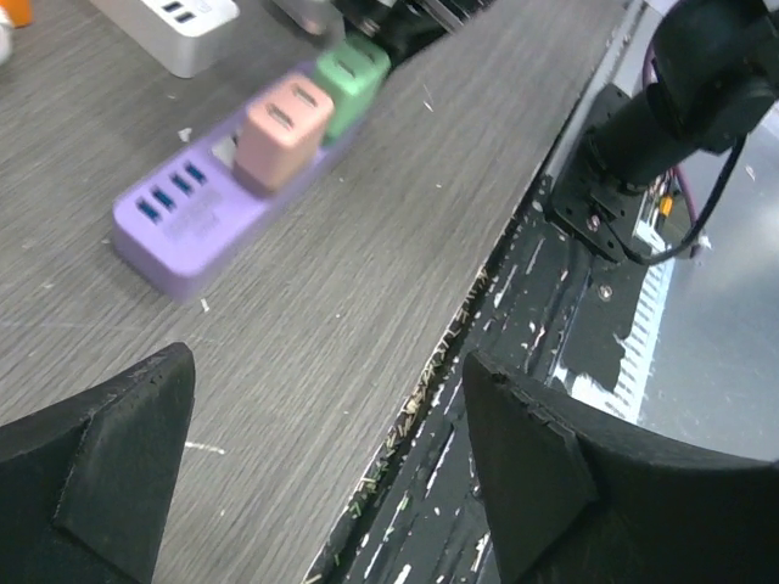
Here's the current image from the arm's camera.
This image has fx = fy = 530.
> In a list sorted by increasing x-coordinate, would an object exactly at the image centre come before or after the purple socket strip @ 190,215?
after
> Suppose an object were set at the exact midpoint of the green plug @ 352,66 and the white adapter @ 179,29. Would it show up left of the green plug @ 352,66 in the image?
yes
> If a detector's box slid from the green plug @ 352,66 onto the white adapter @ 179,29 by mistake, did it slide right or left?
left
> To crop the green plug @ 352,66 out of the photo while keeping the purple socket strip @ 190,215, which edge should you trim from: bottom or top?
top
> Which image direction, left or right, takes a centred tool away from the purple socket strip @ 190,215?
right
